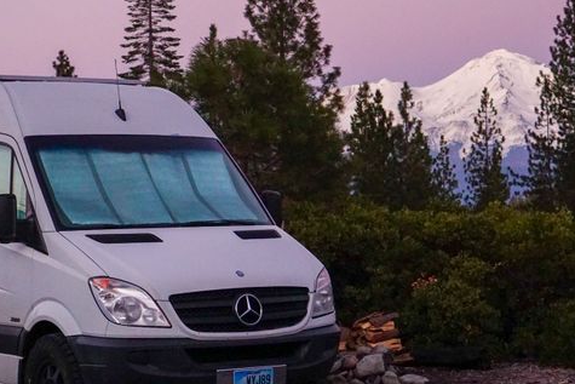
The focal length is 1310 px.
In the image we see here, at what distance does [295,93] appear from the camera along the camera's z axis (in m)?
37.5

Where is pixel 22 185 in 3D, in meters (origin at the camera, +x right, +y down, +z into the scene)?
(-1.96, -0.04, 9.64)

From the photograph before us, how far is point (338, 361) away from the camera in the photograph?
12551 mm

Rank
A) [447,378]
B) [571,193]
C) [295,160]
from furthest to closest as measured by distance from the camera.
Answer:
[571,193] → [295,160] → [447,378]

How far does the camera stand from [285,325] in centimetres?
930

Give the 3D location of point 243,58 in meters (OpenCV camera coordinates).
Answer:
(-1.21, -3.70, 36.40)

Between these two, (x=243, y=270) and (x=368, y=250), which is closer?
(x=243, y=270)

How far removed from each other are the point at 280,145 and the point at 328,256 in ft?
76.8

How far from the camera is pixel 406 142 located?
67.8m

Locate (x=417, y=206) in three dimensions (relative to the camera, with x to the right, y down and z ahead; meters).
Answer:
(5.84, 0.66, 59.58)

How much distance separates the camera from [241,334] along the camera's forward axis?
902 cm

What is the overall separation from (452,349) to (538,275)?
4.68ft

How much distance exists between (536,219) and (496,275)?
84 cm

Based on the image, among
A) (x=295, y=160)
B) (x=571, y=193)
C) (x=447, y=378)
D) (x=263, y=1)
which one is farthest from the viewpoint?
(x=571, y=193)

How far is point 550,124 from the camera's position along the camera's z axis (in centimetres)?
6885

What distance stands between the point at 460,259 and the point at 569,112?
51.7 m

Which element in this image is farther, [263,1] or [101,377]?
[263,1]

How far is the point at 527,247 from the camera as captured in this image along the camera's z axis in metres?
14.1

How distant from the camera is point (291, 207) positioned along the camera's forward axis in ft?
57.6

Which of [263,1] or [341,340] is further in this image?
[263,1]

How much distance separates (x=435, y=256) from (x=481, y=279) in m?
0.71

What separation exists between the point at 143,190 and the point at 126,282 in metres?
1.24

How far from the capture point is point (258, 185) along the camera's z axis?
36.7m
